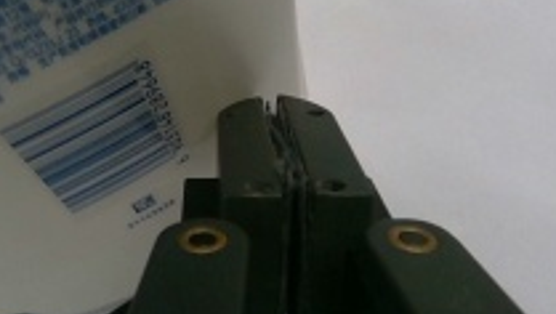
Q1. How far away does point (70,280) sit from the point where this was shot? Roughly is fine.
A1. Its depth is about 12 cm.

Q2. Judging by depth only, is point (118,286) nearer to the viewer than point (552,62)? Return a boolean.
A2. True

Q3. How much more distant from the viewpoint is point (395,206) than point (1,115)? Roughly is fine.
A3. 6 cm behind.

Q4. How far would I have to move to get from point (118,286) to point (91,81) in a straight line? Roughly is fine.
A4. Somewhere around 6 cm.

Q5. distance from camera to point (325,142)? Roughly is fine.
A5. Maybe 9 cm.

Q6. Does point (91,81) sit beyond the 5 cm mark from the camera? Return a boolean.
A6. True

